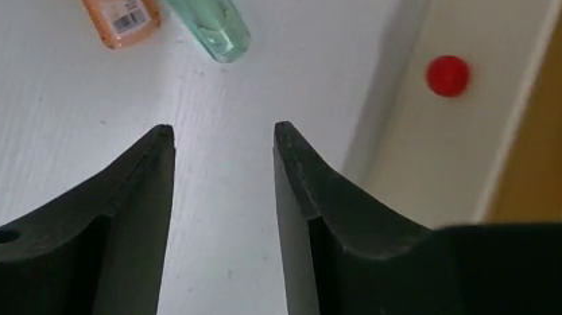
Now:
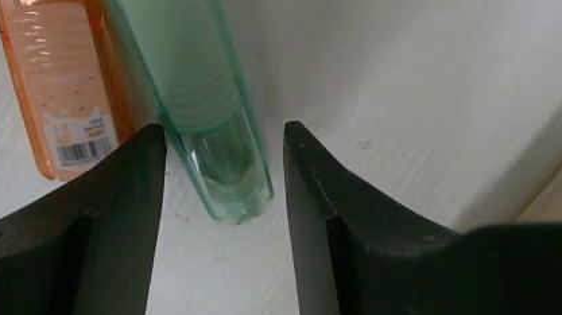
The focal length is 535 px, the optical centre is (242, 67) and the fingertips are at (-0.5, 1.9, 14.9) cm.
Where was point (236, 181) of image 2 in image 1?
[220, 26]
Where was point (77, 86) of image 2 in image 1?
out of view
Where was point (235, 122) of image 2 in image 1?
out of view
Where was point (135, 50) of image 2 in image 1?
out of view
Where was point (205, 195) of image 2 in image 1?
[204, 40]
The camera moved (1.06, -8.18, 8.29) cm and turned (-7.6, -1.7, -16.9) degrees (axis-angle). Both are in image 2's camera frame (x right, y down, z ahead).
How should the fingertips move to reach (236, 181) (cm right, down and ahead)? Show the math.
Same point in image 1: (220, 26)
Lens distortion: small
Without the rotation = (220, 26) rotated by (7.6, 1.7, 16.9) degrees = (259, -48)
Disparity in y = -48 − 181 = -229 px
Pixels from centre = -48 − 67 = -115 px
Depth = (focal length × move down − pixels from centre × move ahead) / disparity = (535 × (-8.18) − (-115) × 8.29) / (-229) = (-4376.3 − (-953.35)) / (-229) = -3422.95 / (-229) = 14.9 cm
Right of the camera = (x − centre x) × depth / focal length = (236 − 242) × 14.9 / 535 = -0.2 cm
Down from the camera = (y − centre y) × depth / focal length = (181 − 67) × 14.9 / 535 = 3.2 cm
From the fingertips = (right, down, depth) − fingertips = (-0.2, 3.2, 14.9) − (-0.5, 1.9, 14.9) = (0.3, 1.3, 0.0) cm
Between the fingers? yes
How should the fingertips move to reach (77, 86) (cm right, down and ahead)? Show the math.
Same point in image 1: out of view, so can't triangulate
Depth ≈ 13.0 cm
Right of the camera = (x − centre x) × depth / focal length = (77 − 242) × 13.0 / 535 = -4.0 cm
Down from the camera = (y − centre y) × depth / focal length = (86 − 67) × 13.0 / 535 = 0.5 cm
From the fingertips = (right, down, depth) − fingertips = (-4.0, 0.5, 13.0) − (-0.5, 1.9, 14.9) = (-3.5, -1.4, -1.9) cm
Between the fingers? no
